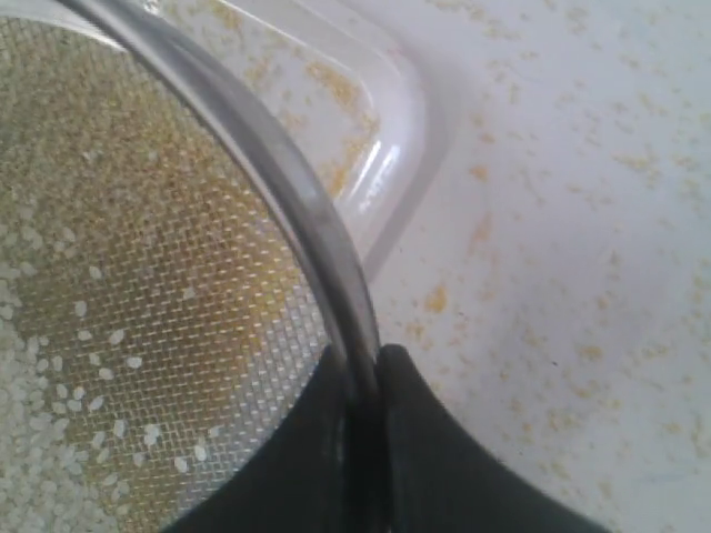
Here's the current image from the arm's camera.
The scene depth at pixel (491, 50) is 16.0 centimeters.
In this image, the depth of pixel (692, 188) is roughly 16.2 centimeters.
The estimated distance from pixel (592, 362) to pixel (358, 243) is 8.4 centimeters.
From where the picture was taken, pixel (358, 243) is about 17.8 centimeters away.
The distance from the camera to pixel (486, 126) comes out to 16.5 centimeters.
Ranking pixel (281, 460) and pixel (473, 431) by depth, the farther comes out as pixel (473, 431).
